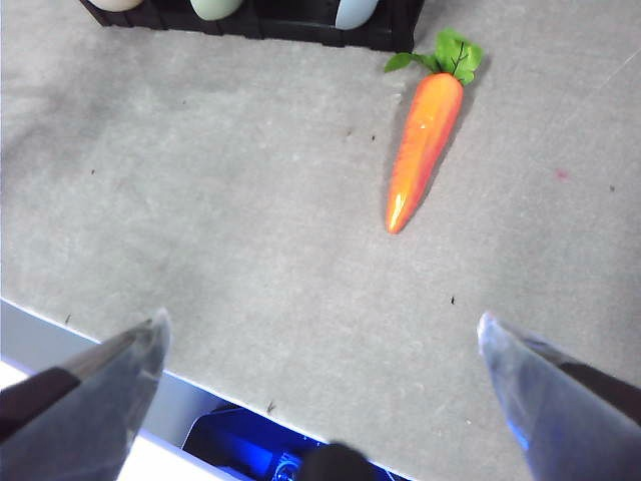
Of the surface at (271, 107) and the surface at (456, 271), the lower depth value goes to the surface at (456, 271).
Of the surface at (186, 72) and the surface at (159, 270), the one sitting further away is the surface at (186, 72).
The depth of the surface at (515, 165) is 37.2 cm.
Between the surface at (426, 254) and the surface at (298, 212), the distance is 11.8 cm.
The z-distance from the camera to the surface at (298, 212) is 40.5 cm.
